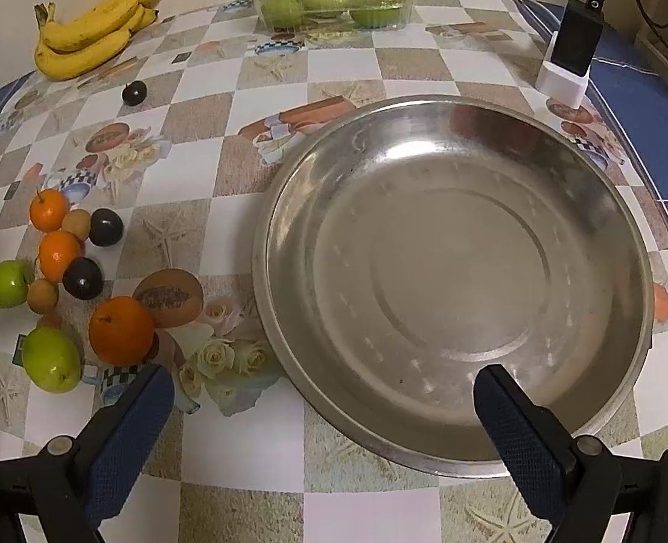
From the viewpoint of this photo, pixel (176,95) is 308 mm away.
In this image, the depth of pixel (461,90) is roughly 284 mm.
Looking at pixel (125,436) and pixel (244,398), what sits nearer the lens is pixel (125,436).
